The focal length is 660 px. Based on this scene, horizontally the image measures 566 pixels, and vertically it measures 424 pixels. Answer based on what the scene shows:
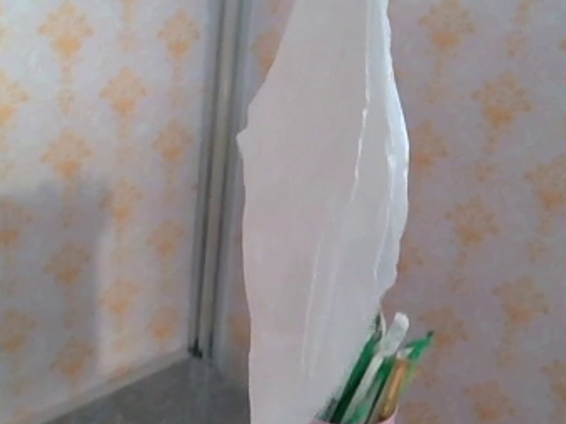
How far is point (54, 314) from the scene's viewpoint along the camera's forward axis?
74.5 centimetres

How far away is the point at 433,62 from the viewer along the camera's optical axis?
67.3 centimetres

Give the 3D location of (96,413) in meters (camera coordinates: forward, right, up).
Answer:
(0.745, -0.217, -0.233)

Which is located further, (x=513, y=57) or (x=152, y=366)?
(x=152, y=366)

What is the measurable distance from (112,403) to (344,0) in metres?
0.690

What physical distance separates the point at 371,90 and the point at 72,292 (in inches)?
25.99

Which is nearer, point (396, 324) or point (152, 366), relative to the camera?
point (396, 324)

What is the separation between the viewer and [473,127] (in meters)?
0.658

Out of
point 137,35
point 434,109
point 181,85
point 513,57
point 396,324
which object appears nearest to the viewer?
point 396,324

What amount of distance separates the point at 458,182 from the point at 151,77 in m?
0.359

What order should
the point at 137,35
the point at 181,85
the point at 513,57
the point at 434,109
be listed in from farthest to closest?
the point at 181,85 → the point at 137,35 → the point at 434,109 → the point at 513,57

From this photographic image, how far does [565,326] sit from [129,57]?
53.2cm

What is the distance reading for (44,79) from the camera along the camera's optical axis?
2.175 feet

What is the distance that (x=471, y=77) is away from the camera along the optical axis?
0.651 metres

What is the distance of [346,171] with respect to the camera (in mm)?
169

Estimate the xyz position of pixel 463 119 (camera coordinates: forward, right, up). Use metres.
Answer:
(0.663, 0.180, 0.091)

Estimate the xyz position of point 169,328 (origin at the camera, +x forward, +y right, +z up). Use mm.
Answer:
(903, -157, -161)

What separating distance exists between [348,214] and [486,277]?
543 millimetres

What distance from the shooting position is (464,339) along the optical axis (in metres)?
0.697

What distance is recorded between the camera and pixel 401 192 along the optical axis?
169mm

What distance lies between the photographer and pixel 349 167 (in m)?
0.169

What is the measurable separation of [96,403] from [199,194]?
291 mm
